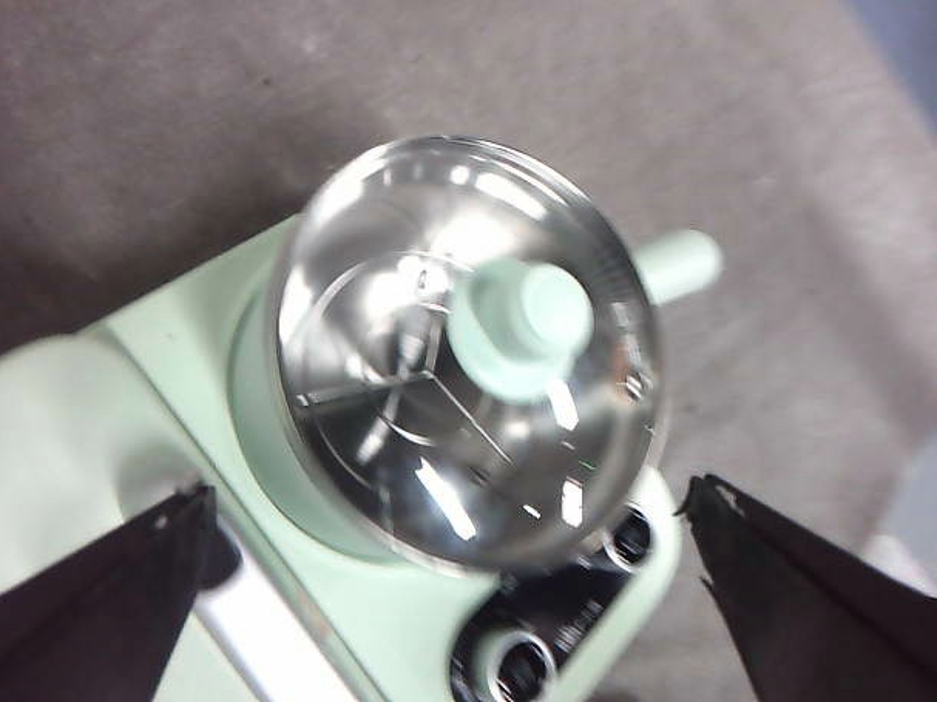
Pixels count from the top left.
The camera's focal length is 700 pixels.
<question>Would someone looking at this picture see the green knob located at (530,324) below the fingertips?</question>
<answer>No</answer>
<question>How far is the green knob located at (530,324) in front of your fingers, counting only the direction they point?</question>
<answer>9.3 cm</answer>
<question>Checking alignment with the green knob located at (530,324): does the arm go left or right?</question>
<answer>Right</answer>
